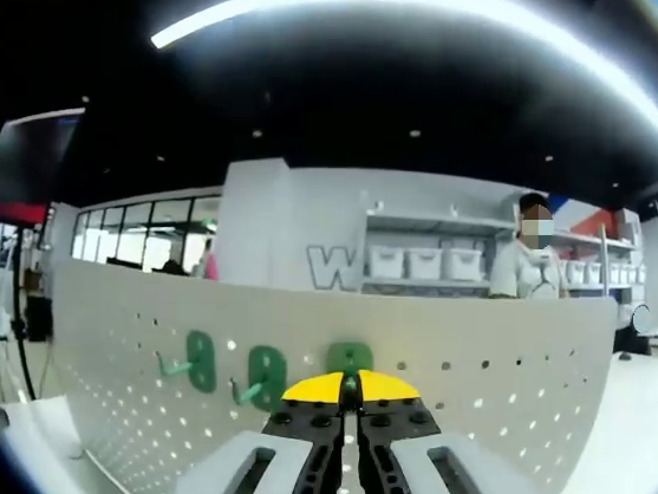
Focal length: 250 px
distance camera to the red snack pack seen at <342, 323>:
Red snack pack not found
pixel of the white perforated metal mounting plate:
<464, 371>
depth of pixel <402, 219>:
2140 millimeters
